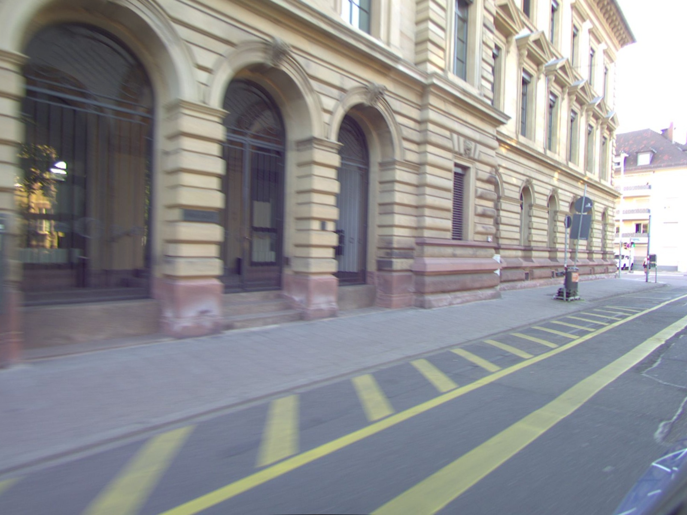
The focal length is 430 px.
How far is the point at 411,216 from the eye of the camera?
36.3ft

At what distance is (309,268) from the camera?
857 cm

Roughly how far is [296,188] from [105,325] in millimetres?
4382

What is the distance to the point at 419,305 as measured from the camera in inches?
432

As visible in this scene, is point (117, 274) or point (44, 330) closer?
point (44, 330)

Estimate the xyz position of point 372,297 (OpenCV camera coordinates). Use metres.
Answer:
(0.70, 0.95, 10.71)

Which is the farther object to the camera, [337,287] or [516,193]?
[516,193]

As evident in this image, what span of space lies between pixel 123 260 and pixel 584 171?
23140mm

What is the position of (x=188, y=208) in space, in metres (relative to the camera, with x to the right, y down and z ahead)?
(-2.45, -0.74, 6.59)

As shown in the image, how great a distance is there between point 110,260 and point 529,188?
55.7ft

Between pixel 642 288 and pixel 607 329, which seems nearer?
pixel 607 329

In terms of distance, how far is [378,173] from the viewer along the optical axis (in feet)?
35.7

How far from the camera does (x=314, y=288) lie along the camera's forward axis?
28.1ft

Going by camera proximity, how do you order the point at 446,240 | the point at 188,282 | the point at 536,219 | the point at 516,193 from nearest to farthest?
1. the point at 188,282
2. the point at 446,240
3. the point at 516,193
4. the point at 536,219

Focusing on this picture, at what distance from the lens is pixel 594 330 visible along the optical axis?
9.22 meters

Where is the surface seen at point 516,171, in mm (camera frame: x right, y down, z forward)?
(7045, -3392, 17718)

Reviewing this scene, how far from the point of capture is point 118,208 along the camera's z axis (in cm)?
899

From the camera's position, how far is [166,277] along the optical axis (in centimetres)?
686

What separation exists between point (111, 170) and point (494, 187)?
36.6 feet

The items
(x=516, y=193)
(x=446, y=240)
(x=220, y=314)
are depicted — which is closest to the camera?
(x=220, y=314)

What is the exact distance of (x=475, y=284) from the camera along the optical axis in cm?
1286

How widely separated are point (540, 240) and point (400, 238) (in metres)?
11.9

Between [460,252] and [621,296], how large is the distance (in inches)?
349
